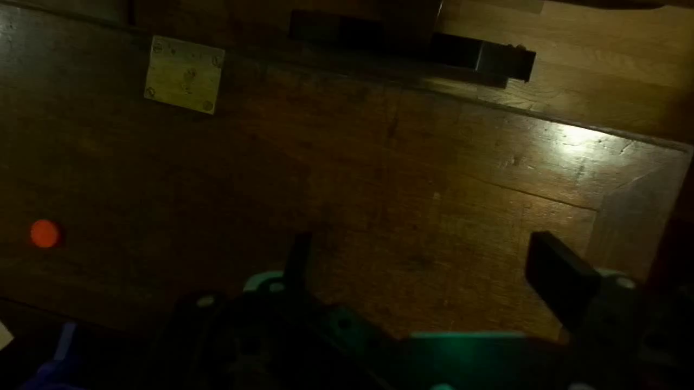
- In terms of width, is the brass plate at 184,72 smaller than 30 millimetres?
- No
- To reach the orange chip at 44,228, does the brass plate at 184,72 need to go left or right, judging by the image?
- Left
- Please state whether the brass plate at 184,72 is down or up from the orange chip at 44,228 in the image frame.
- Up
